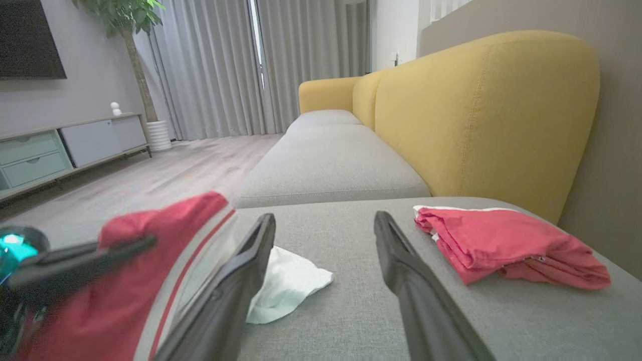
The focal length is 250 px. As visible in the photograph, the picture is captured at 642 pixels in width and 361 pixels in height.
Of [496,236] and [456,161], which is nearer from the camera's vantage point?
[496,236]

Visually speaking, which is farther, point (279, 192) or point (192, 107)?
point (192, 107)

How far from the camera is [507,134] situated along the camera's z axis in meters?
0.526

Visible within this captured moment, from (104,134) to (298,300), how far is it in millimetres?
2804

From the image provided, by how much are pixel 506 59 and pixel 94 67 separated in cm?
350.6

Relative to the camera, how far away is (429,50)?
1.445m

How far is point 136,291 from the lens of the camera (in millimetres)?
182

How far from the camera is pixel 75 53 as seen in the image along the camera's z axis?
222.4 cm

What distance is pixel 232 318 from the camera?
0.067m

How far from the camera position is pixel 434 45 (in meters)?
1.375

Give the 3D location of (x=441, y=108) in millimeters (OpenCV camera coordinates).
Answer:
(309, -238, 634)

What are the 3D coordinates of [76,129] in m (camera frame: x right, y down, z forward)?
(-1.961, -0.573, 1.896)

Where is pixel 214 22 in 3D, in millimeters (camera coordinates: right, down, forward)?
(-1395, -2331, 3166)

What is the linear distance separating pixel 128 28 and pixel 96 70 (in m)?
0.610

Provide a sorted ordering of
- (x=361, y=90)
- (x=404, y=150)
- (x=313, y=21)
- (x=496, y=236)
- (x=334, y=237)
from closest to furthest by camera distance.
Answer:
(x=496, y=236) < (x=334, y=237) < (x=404, y=150) < (x=361, y=90) < (x=313, y=21)

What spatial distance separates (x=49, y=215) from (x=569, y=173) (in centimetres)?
246.9

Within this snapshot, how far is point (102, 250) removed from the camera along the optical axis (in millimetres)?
175

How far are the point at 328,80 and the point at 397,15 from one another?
0.947 meters

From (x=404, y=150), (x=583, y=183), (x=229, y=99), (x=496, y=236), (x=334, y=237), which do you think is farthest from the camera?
(x=229, y=99)

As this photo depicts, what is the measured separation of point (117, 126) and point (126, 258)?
2.885m

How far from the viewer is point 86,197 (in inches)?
68.49

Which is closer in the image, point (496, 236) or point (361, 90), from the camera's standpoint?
point (496, 236)

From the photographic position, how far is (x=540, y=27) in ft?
2.159
